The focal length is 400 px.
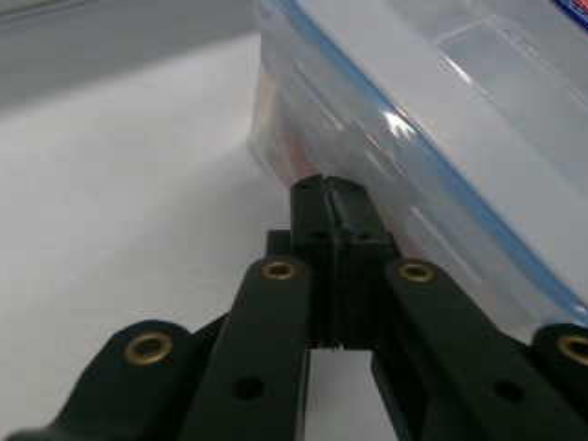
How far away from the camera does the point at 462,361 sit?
0.054 meters

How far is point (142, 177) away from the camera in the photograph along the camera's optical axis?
0.138 metres

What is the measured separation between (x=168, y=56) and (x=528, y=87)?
175 millimetres

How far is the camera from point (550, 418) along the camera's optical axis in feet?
0.149

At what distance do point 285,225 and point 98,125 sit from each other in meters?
0.076

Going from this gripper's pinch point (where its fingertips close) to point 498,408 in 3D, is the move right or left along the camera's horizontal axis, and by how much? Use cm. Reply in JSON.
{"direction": "right", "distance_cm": 1.9}

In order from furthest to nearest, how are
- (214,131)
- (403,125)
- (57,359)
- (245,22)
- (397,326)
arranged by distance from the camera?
(245,22), (214,131), (57,359), (403,125), (397,326)

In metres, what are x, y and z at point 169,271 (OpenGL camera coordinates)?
(-0.039, -0.016, -0.126)

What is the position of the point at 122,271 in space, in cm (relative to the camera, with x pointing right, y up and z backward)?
(-5.3, -1.5, -12.2)

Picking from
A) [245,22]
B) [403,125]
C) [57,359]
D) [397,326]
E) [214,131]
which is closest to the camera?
[397,326]

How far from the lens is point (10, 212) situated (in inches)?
4.84

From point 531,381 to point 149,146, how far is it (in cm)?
13.4

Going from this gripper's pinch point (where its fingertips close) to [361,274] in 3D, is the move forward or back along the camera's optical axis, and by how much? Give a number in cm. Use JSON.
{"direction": "back", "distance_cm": 2.7}

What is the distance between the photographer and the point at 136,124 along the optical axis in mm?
147

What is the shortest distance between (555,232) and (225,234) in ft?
0.452

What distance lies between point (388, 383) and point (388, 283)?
2.0 cm

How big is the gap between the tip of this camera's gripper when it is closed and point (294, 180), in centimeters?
3.4

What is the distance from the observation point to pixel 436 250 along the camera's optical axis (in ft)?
0.319

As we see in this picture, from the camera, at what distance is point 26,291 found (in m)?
0.114

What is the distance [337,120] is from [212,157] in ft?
0.209

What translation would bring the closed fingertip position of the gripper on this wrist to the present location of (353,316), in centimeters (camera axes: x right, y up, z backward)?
(0.7, -2.5, 2.5)

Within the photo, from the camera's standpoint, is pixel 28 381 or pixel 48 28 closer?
pixel 28 381

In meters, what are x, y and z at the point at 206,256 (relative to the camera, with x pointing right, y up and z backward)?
(-0.028, -0.012, -0.130)

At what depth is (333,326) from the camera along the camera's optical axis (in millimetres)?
83

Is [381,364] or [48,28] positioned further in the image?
[48,28]

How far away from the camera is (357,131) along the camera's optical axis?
9.6cm

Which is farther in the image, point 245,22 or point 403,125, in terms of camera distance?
point 245,22
